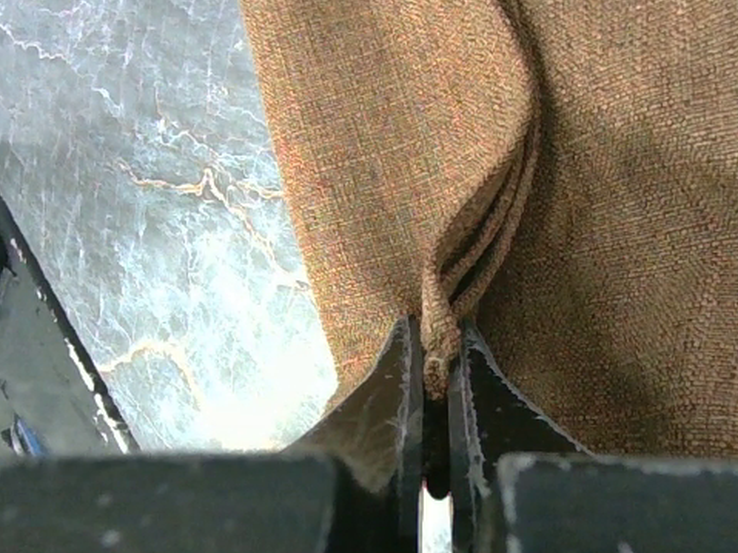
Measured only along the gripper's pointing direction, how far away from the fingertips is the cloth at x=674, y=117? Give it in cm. Around 1.4 centimeters forward.
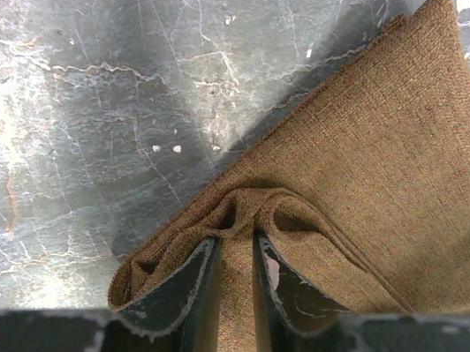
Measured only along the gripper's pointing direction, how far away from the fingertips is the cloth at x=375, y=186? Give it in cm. Around 2.1 centimeters forward.
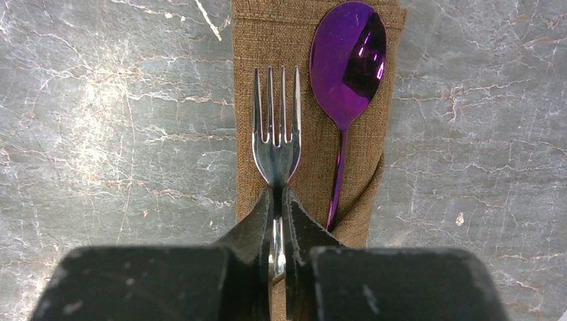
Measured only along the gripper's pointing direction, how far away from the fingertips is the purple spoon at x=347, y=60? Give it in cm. Around 5.1 centimeters forward.
